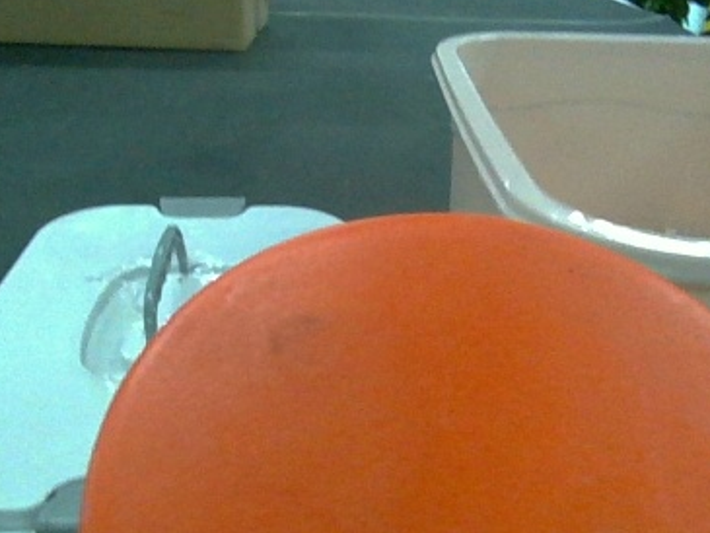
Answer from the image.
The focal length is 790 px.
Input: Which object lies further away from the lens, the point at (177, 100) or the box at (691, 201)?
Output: The point at (177, 100)
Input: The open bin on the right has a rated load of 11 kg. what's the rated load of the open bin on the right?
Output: 11 kg
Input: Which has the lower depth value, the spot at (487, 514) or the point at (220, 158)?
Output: The spot at (487, 514)
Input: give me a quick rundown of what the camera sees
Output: A big orange rounded object fills the bottom of the frame and blocks much of the view. Behind it there's a white lid-like piece with a grey handle on the left and an open translucent bin on the right. They sit on a dark grey surface, with part of a tan block or box at the back.
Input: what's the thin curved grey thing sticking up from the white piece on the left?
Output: looks like a wire handle or loop
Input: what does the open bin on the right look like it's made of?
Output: It looks like translucent plastic.
